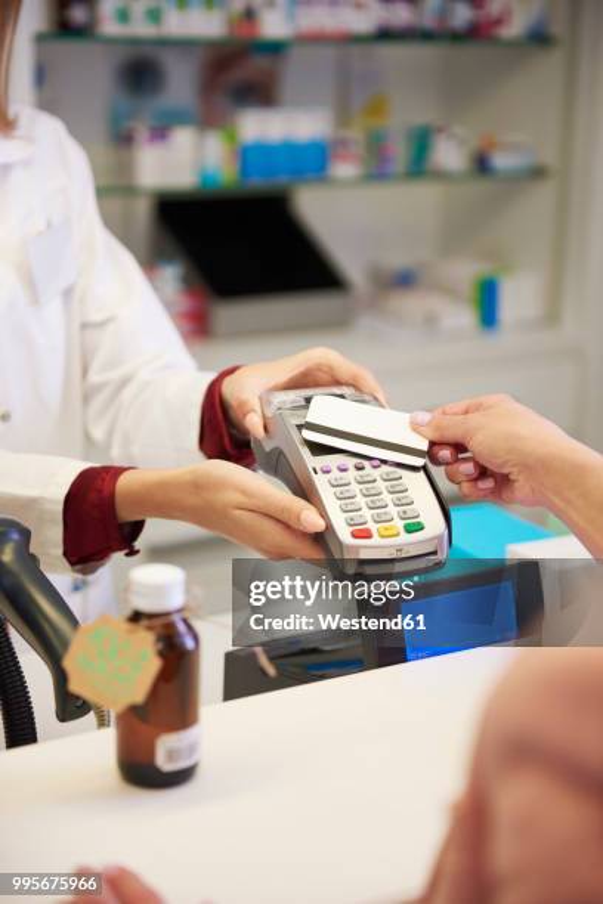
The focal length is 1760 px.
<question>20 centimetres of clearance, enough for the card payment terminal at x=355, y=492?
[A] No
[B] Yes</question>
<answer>B</answer>
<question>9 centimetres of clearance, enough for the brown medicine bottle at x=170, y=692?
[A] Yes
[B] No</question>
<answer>A</answer>
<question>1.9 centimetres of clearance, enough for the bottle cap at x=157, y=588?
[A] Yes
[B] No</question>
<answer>B</answer>
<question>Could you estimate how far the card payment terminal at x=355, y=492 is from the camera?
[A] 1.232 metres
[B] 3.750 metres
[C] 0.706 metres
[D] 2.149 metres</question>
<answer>A</answer>
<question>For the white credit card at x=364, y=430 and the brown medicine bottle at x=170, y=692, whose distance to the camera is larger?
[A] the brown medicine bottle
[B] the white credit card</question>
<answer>B</answer>
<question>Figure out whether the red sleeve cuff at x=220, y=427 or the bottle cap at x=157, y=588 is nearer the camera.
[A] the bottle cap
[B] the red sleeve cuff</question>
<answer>A</answer>
